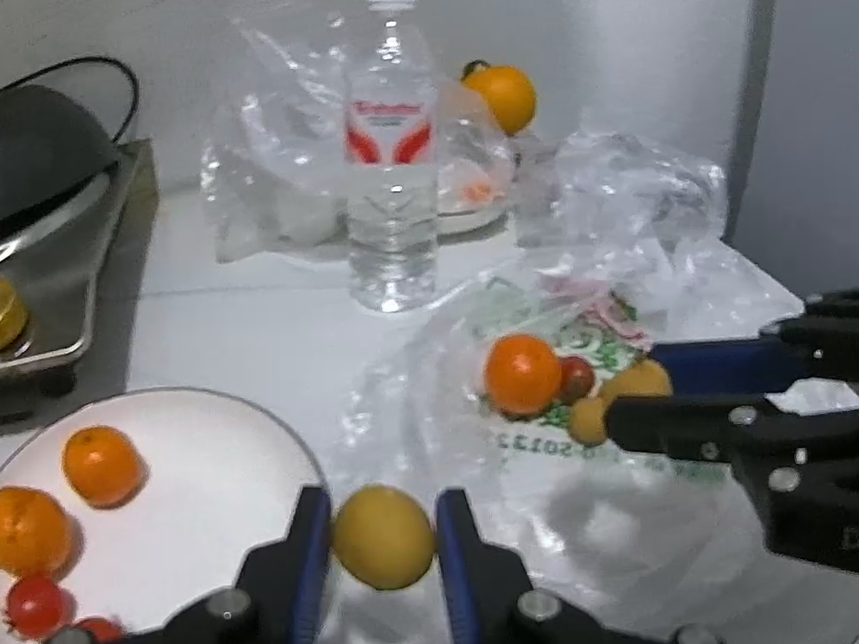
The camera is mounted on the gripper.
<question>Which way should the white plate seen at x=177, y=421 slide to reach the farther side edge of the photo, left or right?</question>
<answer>right</answer>
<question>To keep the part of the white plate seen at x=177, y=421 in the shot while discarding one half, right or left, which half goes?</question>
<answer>right</answer>
